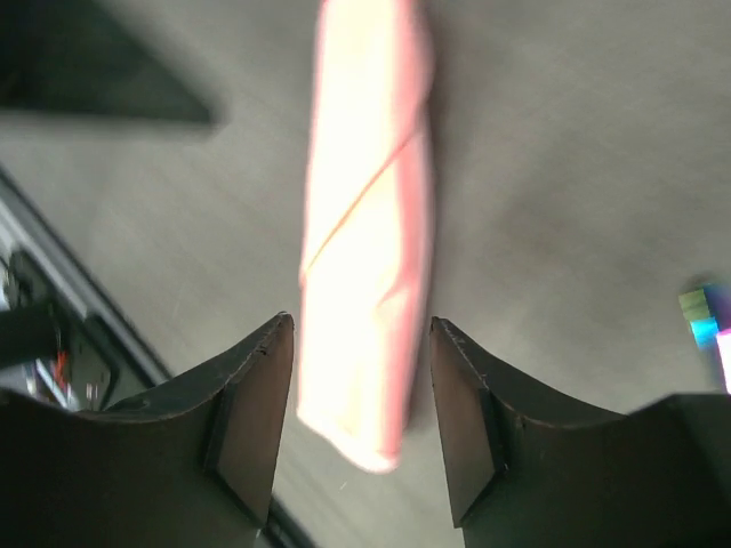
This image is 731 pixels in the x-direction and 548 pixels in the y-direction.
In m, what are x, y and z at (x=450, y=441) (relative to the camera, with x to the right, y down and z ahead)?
(0.020, 0.040, 0.108)

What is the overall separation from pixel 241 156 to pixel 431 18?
0.152 metres

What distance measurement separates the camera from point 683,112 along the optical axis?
183 millimetres

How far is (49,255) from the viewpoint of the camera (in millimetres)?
454

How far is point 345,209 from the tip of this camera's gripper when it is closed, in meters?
0.106

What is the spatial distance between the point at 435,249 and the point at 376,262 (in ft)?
0.111

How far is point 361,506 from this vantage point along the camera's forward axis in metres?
0.293

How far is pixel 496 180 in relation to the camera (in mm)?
225

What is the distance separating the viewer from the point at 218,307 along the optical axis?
33.9 cm

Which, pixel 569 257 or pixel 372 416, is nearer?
pixel 569 257

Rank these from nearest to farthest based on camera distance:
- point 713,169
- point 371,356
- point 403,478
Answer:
point 713,169
point 371,356
point 403,478

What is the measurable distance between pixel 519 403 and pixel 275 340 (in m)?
0.068

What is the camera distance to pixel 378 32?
21.8 centimetres

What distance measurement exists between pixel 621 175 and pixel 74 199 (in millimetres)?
452

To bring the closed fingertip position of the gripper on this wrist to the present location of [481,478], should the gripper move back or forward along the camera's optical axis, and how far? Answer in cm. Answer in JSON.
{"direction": "back", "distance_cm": 7.0}

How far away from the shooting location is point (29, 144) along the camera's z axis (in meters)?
0.452

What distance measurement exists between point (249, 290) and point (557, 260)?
0.206m

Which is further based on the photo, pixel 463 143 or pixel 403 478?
pixel 403 478

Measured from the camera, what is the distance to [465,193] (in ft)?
0.766

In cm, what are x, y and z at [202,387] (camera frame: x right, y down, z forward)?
(-3.1, 2.2, 8.5)

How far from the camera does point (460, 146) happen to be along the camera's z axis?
0.761 ft

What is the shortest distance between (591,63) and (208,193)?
257 mm

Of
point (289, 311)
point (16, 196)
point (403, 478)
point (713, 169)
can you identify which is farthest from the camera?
point (16, 196)

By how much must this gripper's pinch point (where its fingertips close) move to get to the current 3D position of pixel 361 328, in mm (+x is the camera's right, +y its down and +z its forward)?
(0, 12, 99)

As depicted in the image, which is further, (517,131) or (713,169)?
(517,131)

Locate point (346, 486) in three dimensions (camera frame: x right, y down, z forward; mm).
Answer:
(-14, 142, 297)

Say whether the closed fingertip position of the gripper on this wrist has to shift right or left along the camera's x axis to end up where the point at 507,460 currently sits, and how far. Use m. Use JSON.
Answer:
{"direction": "right", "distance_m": 0.023}
